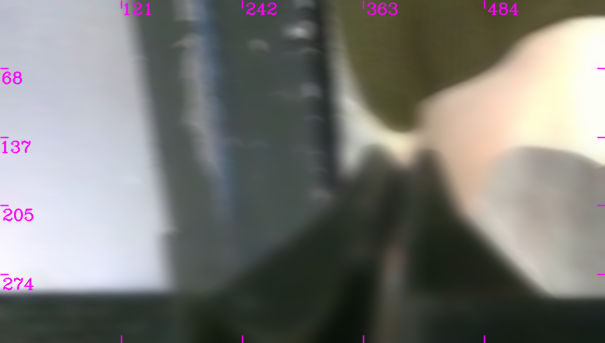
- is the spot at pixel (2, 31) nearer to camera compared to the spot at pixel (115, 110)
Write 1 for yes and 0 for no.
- 0
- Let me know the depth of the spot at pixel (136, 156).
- roughly 39.2 centimetres
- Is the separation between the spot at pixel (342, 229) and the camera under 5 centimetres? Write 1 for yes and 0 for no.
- 0
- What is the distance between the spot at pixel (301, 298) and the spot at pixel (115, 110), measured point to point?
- roughly 32.6 centimetres
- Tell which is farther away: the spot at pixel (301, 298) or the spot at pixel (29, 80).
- the spot at pixel (29, 80)
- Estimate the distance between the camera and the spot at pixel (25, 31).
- roughly 45.0 centimetres
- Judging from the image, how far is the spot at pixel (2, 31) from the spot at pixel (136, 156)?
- roughly 14.8 centimetres
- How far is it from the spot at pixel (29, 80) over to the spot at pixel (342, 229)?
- roughly 40.6 centimetres
